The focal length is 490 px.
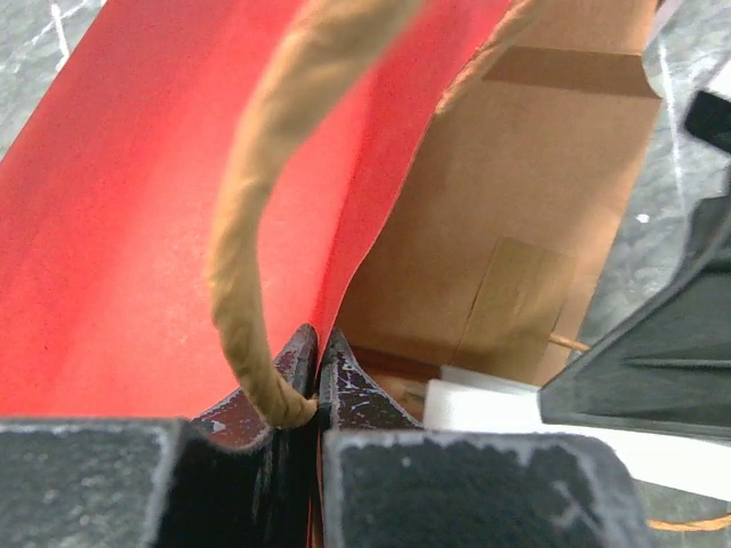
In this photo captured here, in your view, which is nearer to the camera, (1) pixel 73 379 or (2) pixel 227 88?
(1) pixel 73 379

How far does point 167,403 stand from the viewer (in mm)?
238

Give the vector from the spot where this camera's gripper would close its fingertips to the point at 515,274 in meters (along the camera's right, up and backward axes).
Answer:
(0.086, 0.018, -0.095)

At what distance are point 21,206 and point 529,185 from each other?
0.265 metres

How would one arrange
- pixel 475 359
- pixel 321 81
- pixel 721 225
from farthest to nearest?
pixel 475 359
pixel 721 225
pixel 321 81

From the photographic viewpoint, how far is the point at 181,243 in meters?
0.262

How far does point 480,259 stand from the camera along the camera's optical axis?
24.8 centimetres

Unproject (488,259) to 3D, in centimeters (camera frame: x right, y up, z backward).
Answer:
(6.0, 0.7, -24.7)

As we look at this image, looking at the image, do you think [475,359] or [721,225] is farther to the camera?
[475,359]

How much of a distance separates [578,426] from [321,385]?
0.407 feet

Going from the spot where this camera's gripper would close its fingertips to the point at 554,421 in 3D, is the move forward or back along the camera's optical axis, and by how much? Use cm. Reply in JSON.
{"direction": "forward", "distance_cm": 3.7}

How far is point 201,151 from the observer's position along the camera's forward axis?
10.73 inches

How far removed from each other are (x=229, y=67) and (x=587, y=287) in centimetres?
23.0

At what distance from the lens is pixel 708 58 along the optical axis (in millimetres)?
365

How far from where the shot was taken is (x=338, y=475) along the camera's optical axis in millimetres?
32

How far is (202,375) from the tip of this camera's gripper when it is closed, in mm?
120

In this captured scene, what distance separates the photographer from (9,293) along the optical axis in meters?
0.244

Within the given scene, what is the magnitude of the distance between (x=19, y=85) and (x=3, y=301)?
22.3cm

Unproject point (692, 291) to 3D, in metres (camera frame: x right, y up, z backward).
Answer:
(0.115, -0.006, -0.177)

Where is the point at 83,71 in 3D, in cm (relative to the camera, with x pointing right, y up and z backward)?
(-16.0, 11.5, -27.0)

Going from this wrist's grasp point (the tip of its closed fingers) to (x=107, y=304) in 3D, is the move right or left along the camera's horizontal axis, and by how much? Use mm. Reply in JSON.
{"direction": "left", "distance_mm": 122}

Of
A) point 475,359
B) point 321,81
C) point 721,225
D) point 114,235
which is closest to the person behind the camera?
point 321,81

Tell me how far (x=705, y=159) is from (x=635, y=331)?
23.5 centimetres

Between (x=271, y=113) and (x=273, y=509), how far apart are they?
50 mm

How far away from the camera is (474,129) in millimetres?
244

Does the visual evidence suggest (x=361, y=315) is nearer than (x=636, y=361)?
No

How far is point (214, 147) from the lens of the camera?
0.895 feet
